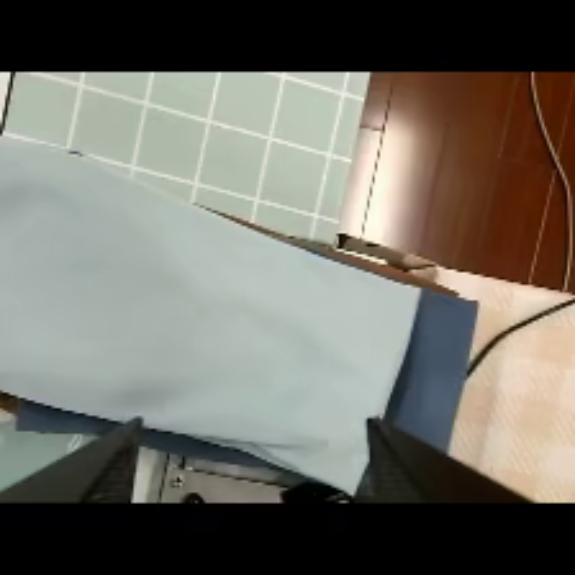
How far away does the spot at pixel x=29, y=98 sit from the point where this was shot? 44.8 centimeters.
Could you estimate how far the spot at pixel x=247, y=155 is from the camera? 48.0 centimeters.
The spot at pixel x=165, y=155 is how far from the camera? 46.9 centimeters.
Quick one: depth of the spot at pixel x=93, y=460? 15.6 centimeters.
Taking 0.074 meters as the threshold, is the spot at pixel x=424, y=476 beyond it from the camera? Yes.
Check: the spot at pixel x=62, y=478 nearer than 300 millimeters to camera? Yes.
